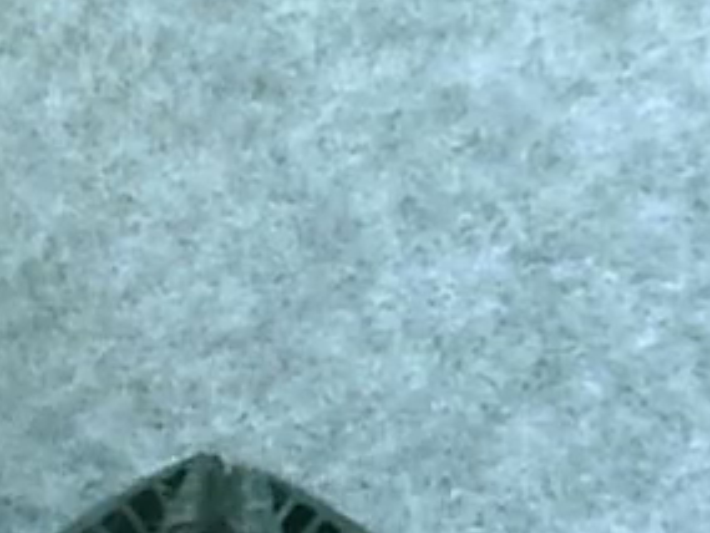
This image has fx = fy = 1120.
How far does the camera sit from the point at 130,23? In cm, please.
16.1
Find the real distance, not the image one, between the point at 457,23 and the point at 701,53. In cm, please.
3.3
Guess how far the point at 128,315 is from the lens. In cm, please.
15.1
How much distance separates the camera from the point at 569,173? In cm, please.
15.1
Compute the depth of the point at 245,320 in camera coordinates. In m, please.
0.150
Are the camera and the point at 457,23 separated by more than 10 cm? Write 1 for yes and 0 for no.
1
